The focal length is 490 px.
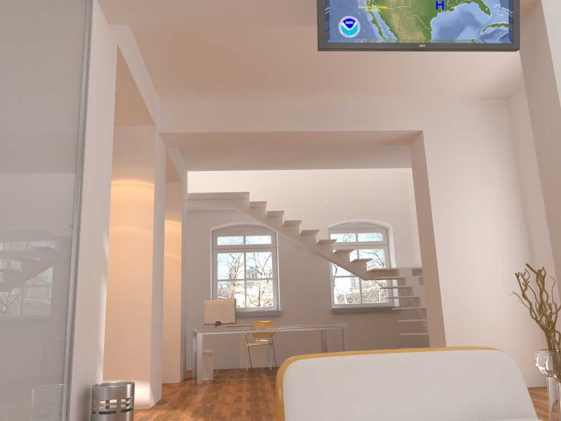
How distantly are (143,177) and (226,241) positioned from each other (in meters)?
6.29

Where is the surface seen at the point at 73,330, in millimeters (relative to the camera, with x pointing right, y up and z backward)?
(-1186, -686, -2786)

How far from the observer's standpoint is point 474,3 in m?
3.30

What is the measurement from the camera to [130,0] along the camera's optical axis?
11.1 feet

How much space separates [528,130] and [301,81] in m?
2.69

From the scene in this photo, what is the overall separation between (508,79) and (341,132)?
1982 mm

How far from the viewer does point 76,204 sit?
2913 mm

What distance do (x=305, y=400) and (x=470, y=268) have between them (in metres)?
4.40

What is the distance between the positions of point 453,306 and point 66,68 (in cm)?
453

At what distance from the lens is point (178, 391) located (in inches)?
236

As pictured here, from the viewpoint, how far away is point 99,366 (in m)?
3.23

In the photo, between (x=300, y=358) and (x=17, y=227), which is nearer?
(x=300, y=358)

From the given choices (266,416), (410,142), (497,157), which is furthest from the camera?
(410,142)

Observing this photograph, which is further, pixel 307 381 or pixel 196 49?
pixel 196 49

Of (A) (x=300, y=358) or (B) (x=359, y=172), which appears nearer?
(A) (x=300, y=358)

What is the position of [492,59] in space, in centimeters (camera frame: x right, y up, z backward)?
(222, 158, -510)

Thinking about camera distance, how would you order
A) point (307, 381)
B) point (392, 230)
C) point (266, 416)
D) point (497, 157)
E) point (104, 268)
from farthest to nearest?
point (392, 230), point (497, 157), point (266, 416), point (104, 268), point (307, 381)

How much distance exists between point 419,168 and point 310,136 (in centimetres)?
141

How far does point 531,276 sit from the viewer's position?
5.56 metres

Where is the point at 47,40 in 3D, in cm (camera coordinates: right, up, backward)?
(-121, 89, -253)

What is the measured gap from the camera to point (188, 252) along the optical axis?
931 cm

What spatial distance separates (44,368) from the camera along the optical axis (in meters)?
2.41

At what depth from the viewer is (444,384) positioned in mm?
1743
